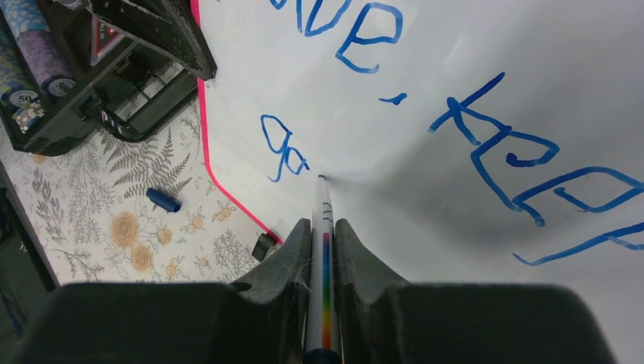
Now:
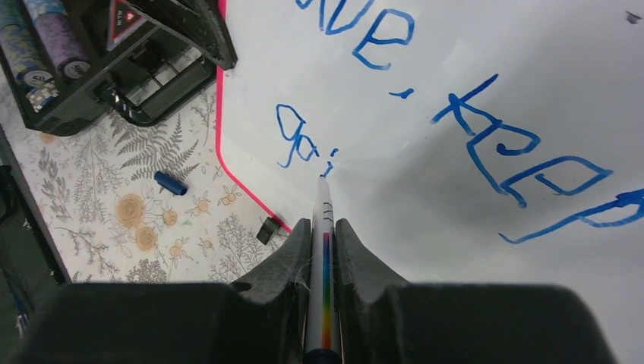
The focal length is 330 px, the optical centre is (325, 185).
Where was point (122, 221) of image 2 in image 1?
[117, 241]
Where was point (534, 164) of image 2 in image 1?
[552, 176]
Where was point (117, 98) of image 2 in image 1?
[104, 115]
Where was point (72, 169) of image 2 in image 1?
[65, 189]
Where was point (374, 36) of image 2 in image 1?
[357, 35]
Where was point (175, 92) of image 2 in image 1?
[163, 105]
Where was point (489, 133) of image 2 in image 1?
[497, 142]
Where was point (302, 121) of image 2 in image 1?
[289, 132]
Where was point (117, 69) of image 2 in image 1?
[102, 84]
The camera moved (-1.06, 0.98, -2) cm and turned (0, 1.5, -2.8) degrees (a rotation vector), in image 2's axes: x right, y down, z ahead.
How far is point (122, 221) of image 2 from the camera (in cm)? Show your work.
Match in image 1: (117, 241)
Lens distortion: small
With the camera's turn undone = (117, 241) rotated by (0, -1.5, 2.8) degrees = (102, 231)
Parallax in x = 102 - 122 = -20 px
Pixels from centre = 102 - 325 = -223 px
Depth = (focal length * move right - pixels from centre * move ahead) / parallax = (330 * (-1.06) - (-223) * (-2)) / (-20) = (-349.8 - 446) / (-20) = -795.8 / (-20) = 39.8 cm
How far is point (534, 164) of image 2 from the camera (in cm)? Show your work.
Match in image 1: (552, 176)
Lens distortion: small
With the camera's turn undone = (552, 176) rotated by (0, -1.5, 2.8) degrees = (540, 187)
Parallax in y = 187 - 164 = 23 px
Pixels from centre = 187 - 185 = 2 px
Depth = (focal length * move down - pixels from centre * move ahead) / parallax = (330 * 0.98 - 2 * (-2)) / 23 = (323.4 - (-4)) / 23 = 327.4 / 23 = 14.2 cm
